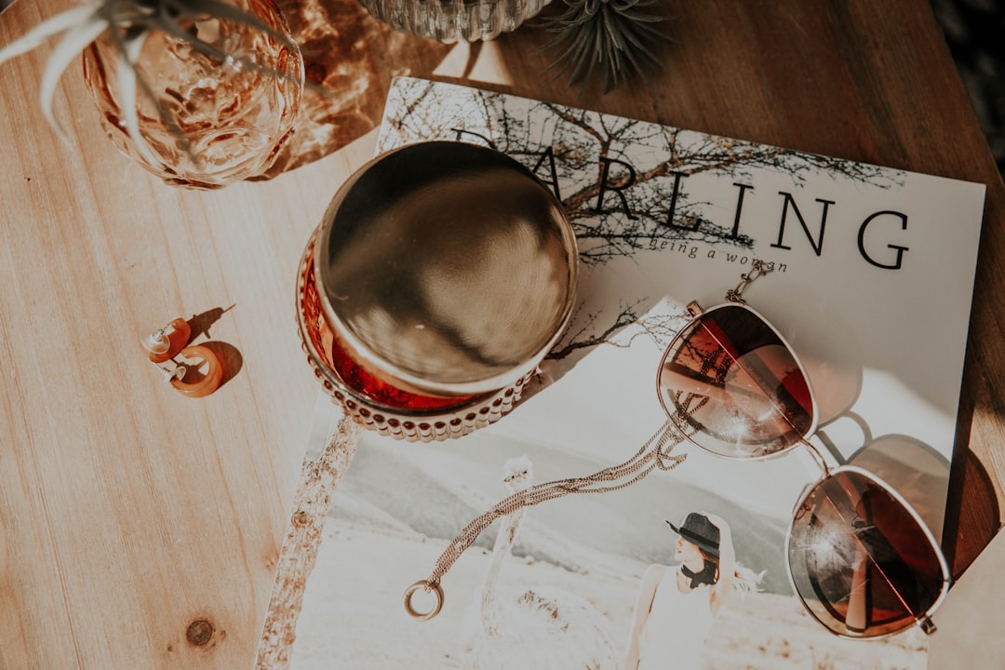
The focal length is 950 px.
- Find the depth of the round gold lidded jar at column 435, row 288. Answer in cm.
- 28.1 centimeters.
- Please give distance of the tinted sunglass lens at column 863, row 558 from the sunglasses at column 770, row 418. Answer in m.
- 0.059 meters.
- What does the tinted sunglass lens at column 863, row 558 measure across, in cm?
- 6.0 centimeters.
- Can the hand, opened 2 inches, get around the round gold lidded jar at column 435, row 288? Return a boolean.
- False
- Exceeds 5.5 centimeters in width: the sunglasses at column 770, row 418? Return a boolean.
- True
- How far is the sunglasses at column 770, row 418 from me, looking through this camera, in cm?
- 34.8 centimeters.
